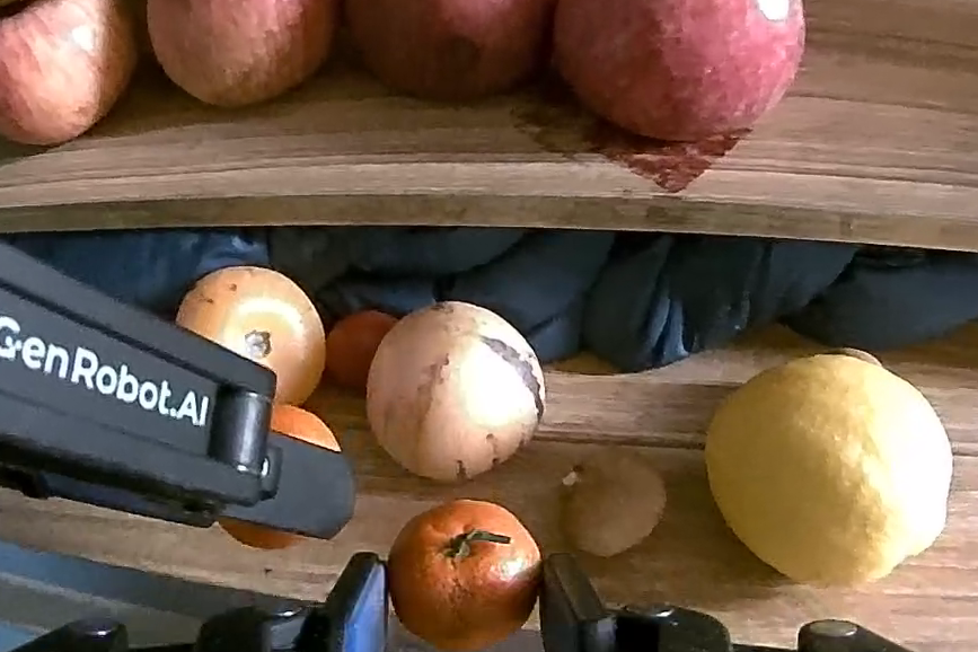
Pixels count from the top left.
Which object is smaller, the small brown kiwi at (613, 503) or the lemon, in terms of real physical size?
the small brown kiwi
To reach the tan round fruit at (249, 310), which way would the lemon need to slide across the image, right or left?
left
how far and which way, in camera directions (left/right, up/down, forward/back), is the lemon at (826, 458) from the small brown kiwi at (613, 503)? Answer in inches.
right 1.7 inches / up 0.5 inches / back 1.2 inches
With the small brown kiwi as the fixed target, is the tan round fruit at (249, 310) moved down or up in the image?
down
